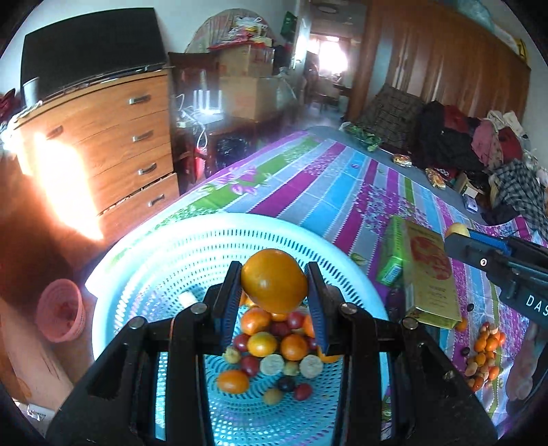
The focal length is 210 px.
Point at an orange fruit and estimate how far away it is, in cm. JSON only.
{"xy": [274, 280], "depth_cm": 9.8}
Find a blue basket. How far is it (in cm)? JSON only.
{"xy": [164, 247], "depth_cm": 25.3}
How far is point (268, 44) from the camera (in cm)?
118.5
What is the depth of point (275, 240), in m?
0.346
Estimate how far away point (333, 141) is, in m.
1.002
